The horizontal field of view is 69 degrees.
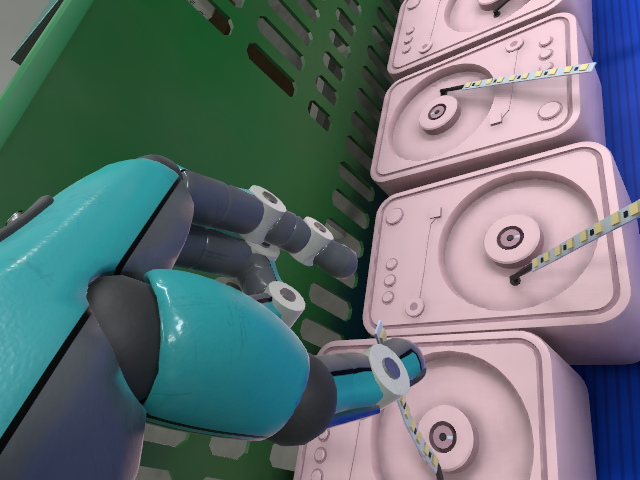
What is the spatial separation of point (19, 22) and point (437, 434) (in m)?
2.57

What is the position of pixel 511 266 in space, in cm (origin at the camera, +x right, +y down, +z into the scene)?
(8.1, 1.1, 19.5)

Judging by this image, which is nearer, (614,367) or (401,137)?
(614,367)

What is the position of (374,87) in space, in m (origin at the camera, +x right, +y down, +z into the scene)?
(0.163, -0.457, 1.387)

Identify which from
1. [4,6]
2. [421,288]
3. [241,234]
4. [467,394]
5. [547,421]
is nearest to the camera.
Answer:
[241,234]

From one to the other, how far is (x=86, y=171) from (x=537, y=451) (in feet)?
0.62

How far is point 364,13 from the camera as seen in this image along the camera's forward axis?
33.7 cm

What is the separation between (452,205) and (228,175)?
110mm

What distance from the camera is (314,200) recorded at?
26.8 centimetres

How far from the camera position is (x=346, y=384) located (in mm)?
81

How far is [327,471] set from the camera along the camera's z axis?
0.20 metres

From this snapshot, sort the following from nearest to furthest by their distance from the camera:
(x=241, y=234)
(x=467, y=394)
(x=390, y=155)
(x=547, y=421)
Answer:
(x=241, y=234), (x=547, y=421), (x=467, y=394), (x=390, y=155)

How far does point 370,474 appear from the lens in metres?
0.19

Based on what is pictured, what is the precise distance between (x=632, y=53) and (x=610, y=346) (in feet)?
0.58

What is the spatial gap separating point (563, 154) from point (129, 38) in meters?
0.19

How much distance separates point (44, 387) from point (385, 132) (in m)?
0.26

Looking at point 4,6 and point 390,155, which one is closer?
point 390,155

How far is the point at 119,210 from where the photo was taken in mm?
67

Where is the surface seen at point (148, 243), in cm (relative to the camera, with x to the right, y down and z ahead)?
(-2.5, 0.1, 6.7)

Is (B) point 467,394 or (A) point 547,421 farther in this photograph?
(B) point 467,394

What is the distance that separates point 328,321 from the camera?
0.26 metres

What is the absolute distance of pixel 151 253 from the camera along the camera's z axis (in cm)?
6.6

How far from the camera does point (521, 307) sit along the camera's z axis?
0.19 m
